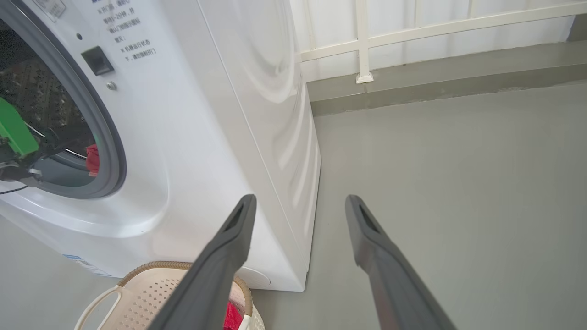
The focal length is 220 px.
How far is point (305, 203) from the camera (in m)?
0.468
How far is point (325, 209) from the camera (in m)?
0.585
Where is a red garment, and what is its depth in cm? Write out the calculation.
Location: (92, 161)
Opposite edges: (92, 144), (92, 176)
Size in pixels = 176 − 144 = 32 px
Physical size ≈ 5.1 cm
Distance from the camera = focal length × physical size / size in pixels = 220 × 5.1 / 32 = 35.1 cm
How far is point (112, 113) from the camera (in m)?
0.227
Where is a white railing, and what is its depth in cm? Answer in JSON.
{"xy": [455, 24], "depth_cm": 77.6}
